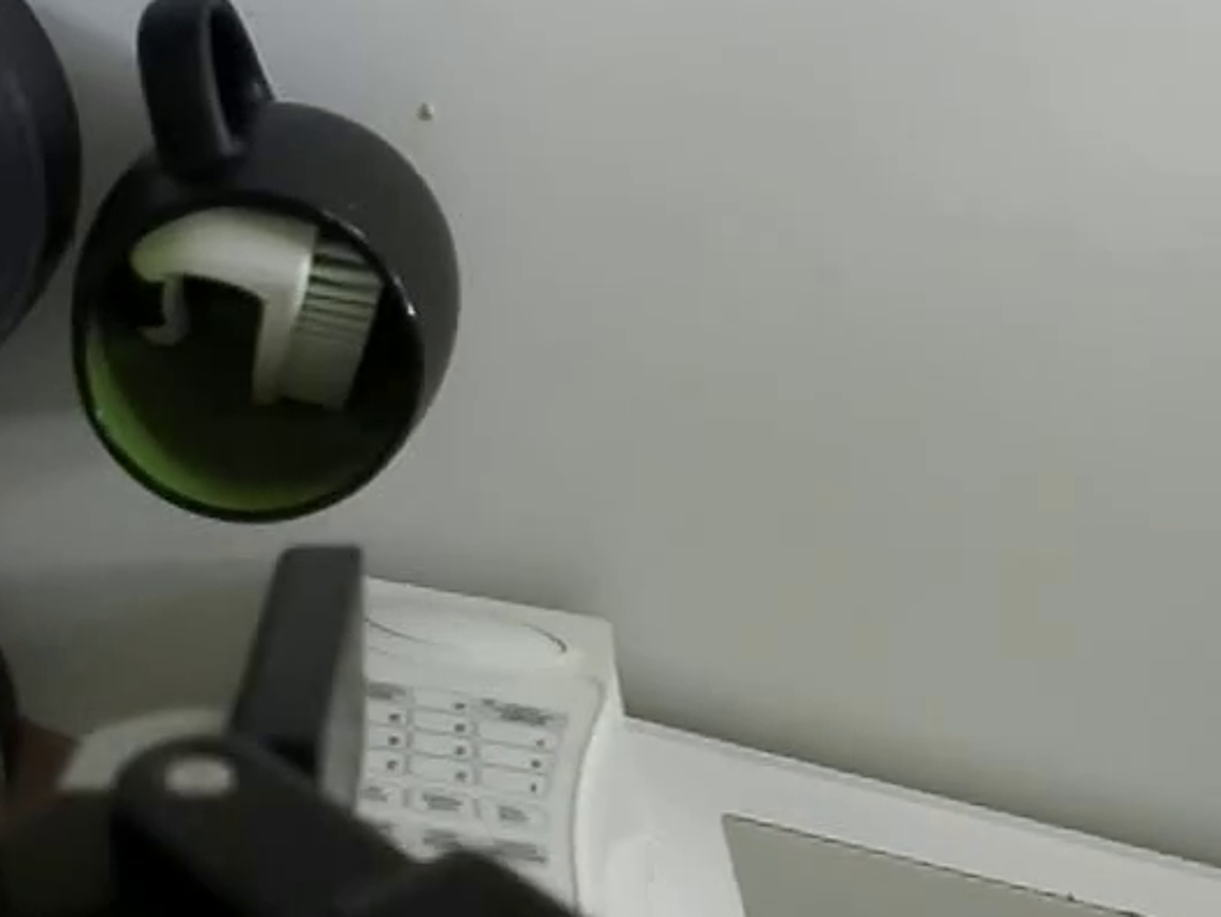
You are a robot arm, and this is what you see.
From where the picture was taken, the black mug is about 44.0 centimetres away.
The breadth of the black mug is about 9.6 centimetres.
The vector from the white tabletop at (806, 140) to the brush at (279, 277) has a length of 18.1 centimetres.
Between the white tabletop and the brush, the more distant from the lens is the white tabletop.
